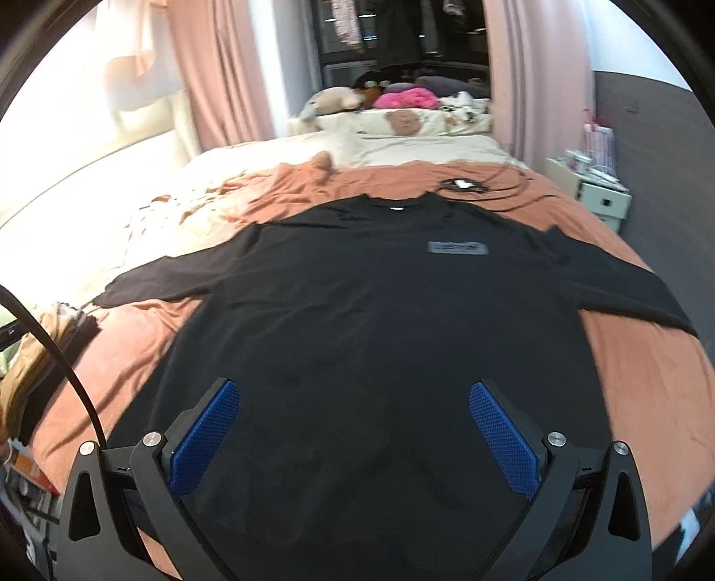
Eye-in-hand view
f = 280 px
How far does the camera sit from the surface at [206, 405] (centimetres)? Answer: roughly 8.4 cm
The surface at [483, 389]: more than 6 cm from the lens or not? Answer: yes
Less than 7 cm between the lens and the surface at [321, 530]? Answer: no
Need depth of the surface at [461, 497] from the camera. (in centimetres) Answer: roughly 18.0 cm
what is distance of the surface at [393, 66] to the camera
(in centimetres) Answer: roughly 139.5 cm
